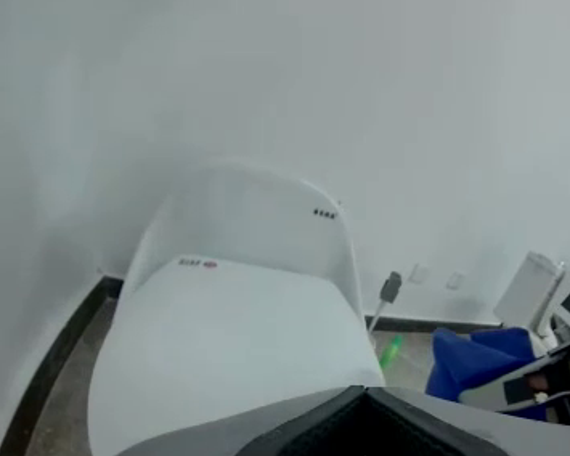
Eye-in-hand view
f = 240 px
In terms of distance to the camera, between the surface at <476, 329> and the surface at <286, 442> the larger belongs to the surface at <476, 329>.
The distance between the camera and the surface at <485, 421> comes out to 4.8 centimeters.
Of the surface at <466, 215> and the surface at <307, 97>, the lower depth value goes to the surface at <307, 97>.
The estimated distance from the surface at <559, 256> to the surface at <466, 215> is 100.5 centimeters.
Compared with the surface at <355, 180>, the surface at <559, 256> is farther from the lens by 12.8 centimeters.
